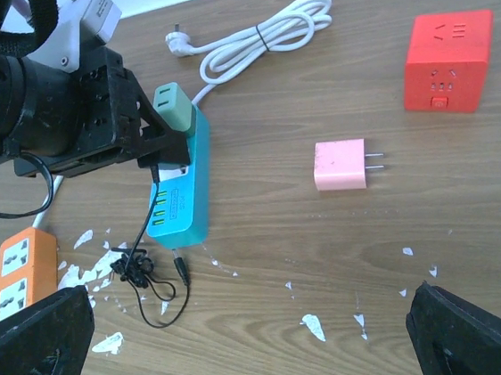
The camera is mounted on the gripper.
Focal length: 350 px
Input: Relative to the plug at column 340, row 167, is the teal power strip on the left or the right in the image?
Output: Left
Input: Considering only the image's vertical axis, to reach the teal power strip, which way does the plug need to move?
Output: Down
